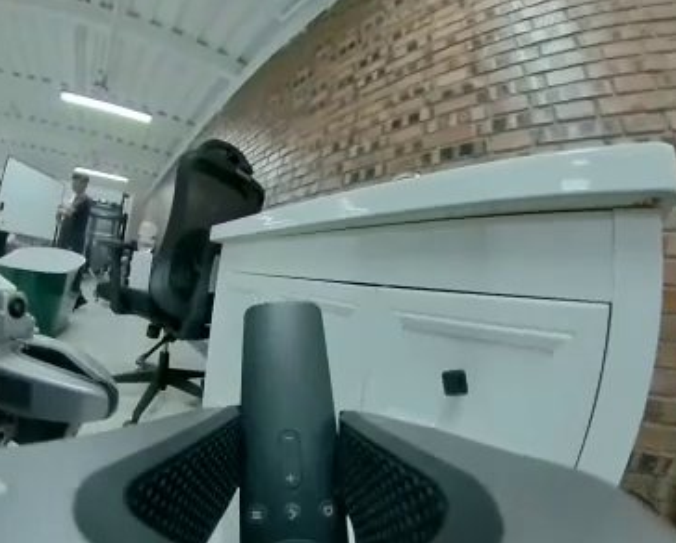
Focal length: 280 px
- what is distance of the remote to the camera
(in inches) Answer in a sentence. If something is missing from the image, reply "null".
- From the lens, the remote is about 3 inches away.
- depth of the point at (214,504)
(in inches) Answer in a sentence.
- The point at (214,504) sits 3 inches from the camera.
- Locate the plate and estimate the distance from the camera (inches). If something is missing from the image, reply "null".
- null
